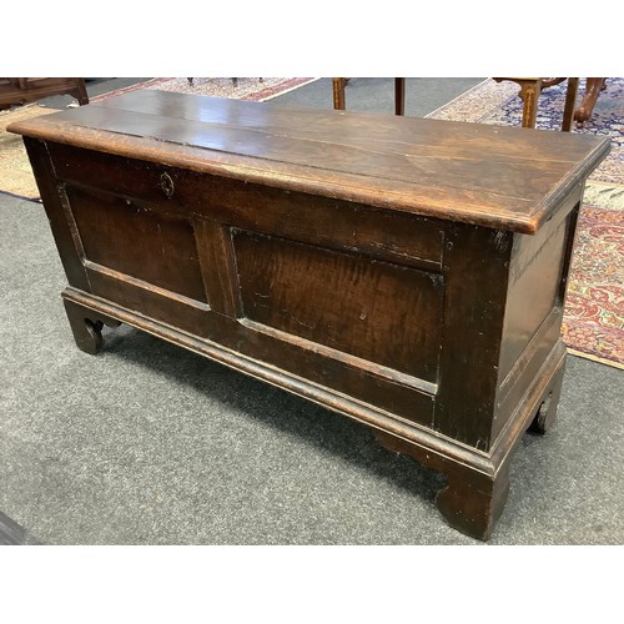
> Of the wooden table leg located at (569, 104) and the oak blanket chest located at (330, 260), which sits deeper in the scene? Use a full sentence.
Of the pair the wooden table leg located at (569, 104) and the oak blanket chest located at (330, 260), the one farther out is the wooden table leg.
> What distance is the recessed rectangular panel located at (343, 302) from the camera at? Round it. Use a full sentence.
Looking through the camera, the recessed rectangular panel located at (343, 302) is about 1.8 meters away.
> Actual length of the oak blanket chest located at (330, 260), please. Round it. Use a full sentence.
The true length of the oak blanket chest located at (330, 260), not its pixel size, is 1.1 meters.
